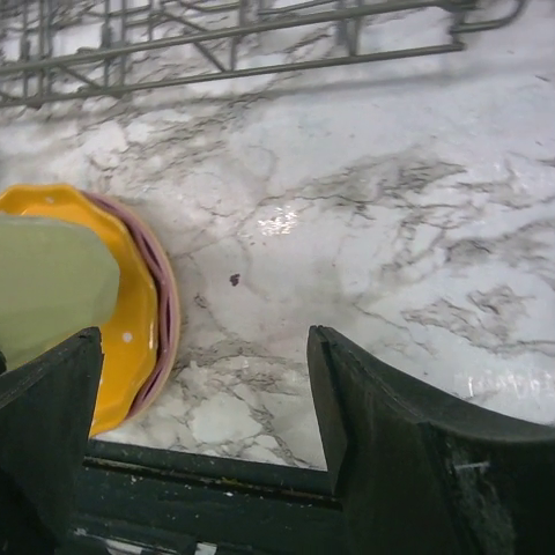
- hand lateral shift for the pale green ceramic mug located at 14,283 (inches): left: 3.5
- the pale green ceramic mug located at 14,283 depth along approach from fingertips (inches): 2.0
